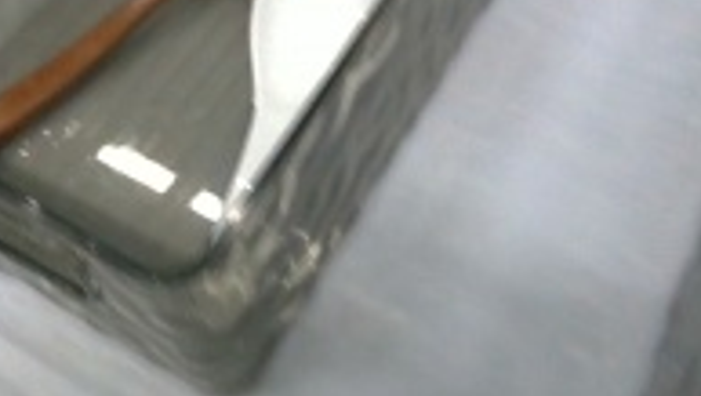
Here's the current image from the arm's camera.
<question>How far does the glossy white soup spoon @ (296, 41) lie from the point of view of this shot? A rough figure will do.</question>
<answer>Approximately 25 cm.</answer>
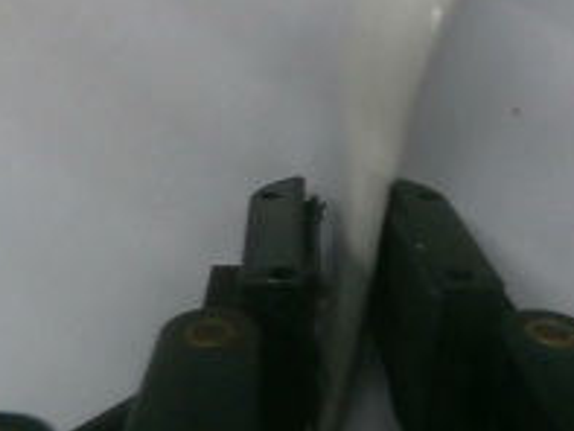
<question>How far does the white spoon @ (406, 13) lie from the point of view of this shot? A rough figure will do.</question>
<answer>Approximately 11 cm.</answer>
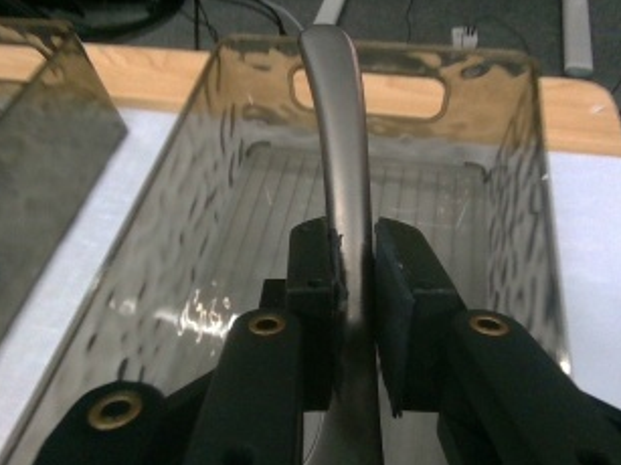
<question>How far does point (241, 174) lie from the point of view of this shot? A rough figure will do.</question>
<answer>Approximately 27 cm.</answer>
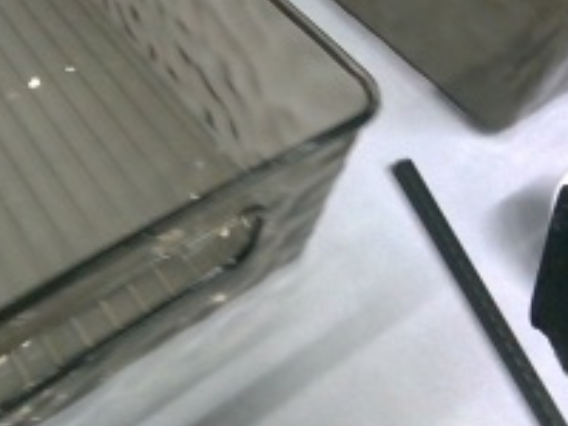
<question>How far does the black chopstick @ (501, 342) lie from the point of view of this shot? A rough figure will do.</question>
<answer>Approximately 21 cm.</answer>
